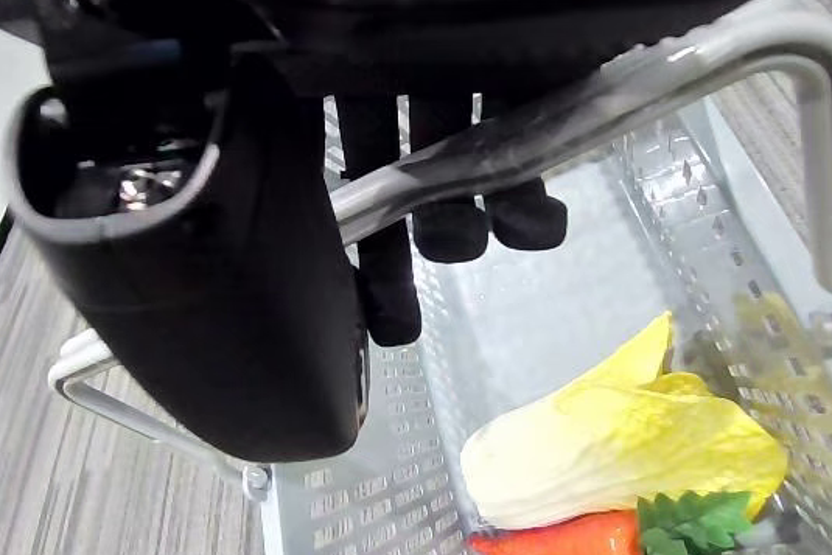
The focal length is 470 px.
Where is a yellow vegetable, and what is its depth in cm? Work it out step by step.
Pixel: (627, 432)
Edges: (530, 526), (729, 402)
Size in the image = sqrt((729 - 530)^2 + (526 - 402)^2) = 234 px
Real size ≈ 14.0 cm
Distance = focal length * real size / size in the image = 470 * 14.0 / 234 = 28.1 cm
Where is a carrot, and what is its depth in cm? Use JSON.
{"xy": [596, 534], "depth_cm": 27.5}
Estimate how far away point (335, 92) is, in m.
0.069
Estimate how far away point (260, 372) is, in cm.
7.0
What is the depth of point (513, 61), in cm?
6.0
